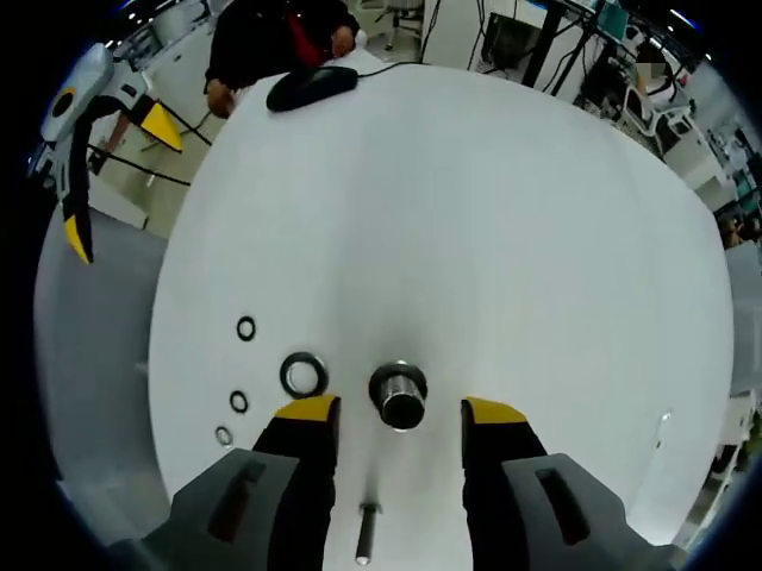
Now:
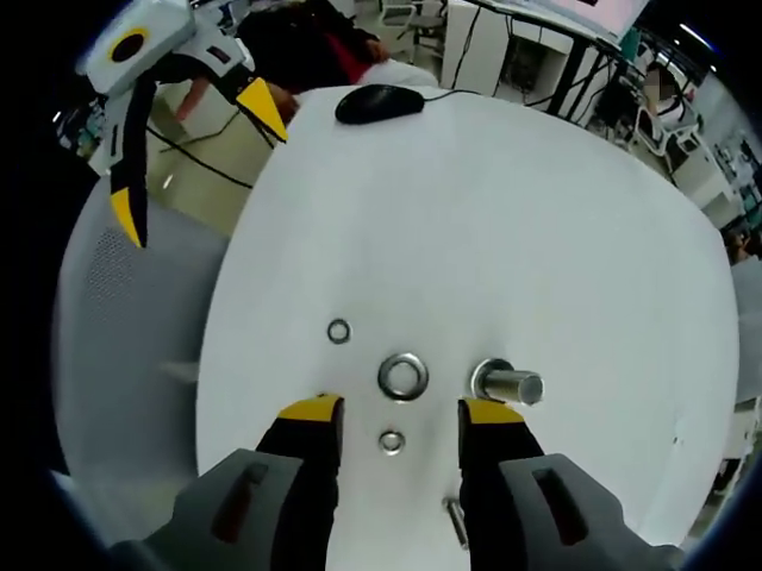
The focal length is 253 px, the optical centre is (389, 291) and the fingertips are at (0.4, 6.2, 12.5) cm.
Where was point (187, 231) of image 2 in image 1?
[133, 238]
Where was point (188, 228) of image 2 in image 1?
[134, 236]
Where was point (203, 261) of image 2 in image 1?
[149, 265]
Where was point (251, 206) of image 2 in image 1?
[188, 206]
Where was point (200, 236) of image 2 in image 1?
[144, 242]
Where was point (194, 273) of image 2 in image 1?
[143, 277]
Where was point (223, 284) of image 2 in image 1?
[163, 287]
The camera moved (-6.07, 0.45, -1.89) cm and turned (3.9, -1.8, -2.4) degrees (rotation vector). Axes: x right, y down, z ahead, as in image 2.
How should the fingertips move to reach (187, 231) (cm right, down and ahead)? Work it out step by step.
In image 1: (133, 238)
Lens distortion: too large to triangulate
Depth ≈ 18.5 cm
Right of the camera ≈ -19.9 cm
Down from the camera ≈ -5.9 cm
Offset = (right, down, depth) - fingertips = (-19.9, -5.9, 18.5) - (0.4, 6.2, 12.5) = (-20.3, -12.1, 6.0) cm
Would the fingertips close on that exact spot? no
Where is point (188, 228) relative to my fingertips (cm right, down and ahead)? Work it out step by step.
In image 1: (134, 236)
Lens distortion: too large to triangulate
Depth ≈ 18.6 cm
Right of the camera ≈ -19.9 cm
Down from the camera ≈ -6.2 cm
Offset = (right, down, depth) - fingertips = (-19.9, -6.2, 18.6) - (0.4, 6.2, 12.5) = (-20.3, -12.4, 6.1) cm
Would the fingertips close on that exact spot? no
